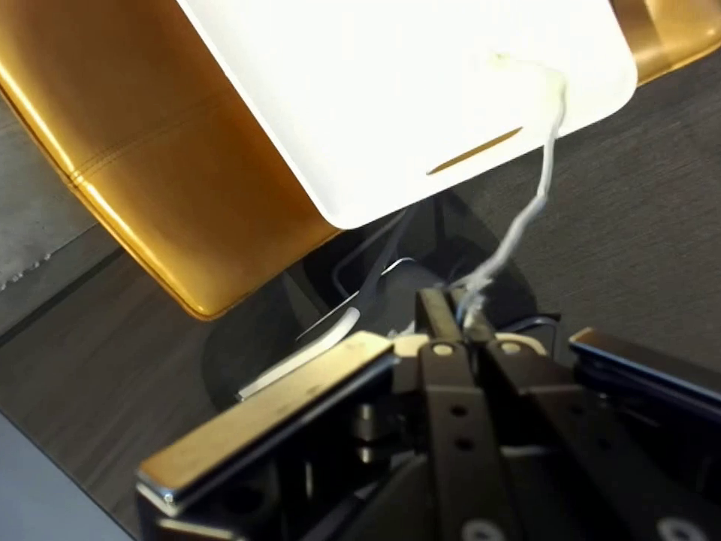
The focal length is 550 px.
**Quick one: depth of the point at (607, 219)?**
56.0 in

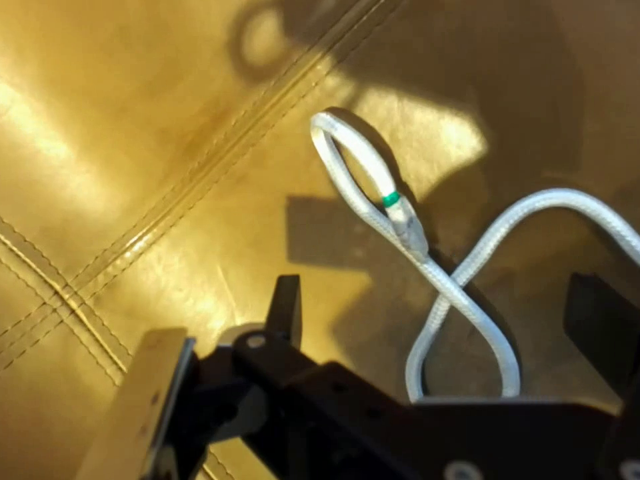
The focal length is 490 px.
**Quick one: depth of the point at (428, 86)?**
7.0 in

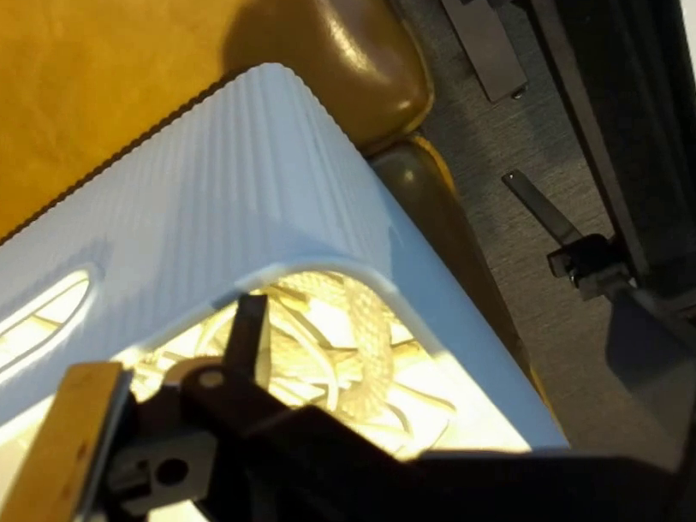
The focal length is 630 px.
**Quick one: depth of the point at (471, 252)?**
15.9 in

